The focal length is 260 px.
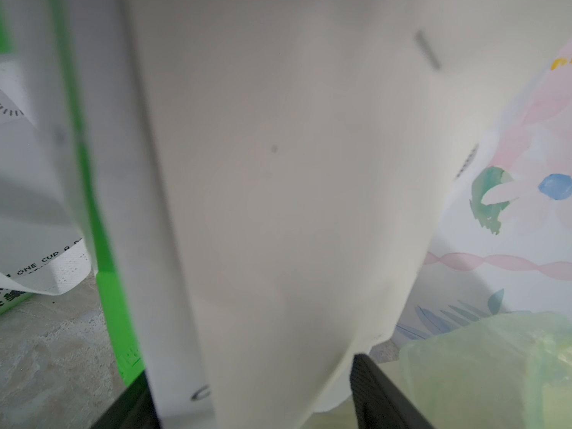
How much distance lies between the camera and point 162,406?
0.226 feet

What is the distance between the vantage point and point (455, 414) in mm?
154

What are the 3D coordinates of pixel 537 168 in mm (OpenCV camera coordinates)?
(293, -50, 325)

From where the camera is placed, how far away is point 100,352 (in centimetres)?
27.9

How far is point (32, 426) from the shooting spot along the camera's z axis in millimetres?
228

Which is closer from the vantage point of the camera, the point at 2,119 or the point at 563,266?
the point at 2,119

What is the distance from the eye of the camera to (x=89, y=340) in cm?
27.7

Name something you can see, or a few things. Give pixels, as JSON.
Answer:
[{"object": "plain off-white sheet", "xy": [275, 188]}]

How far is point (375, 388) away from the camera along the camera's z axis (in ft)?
0.243

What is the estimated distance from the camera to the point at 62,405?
0.802ft

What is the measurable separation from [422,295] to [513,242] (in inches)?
6.32

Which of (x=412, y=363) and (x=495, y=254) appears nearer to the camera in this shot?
(x=412, y=363)

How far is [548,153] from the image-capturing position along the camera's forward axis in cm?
31.5

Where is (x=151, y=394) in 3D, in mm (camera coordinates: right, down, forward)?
(-39, 48, 71)

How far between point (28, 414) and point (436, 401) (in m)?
0.357

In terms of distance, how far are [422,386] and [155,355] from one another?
0.186 m

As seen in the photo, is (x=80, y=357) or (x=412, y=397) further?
(x=80, y=357)
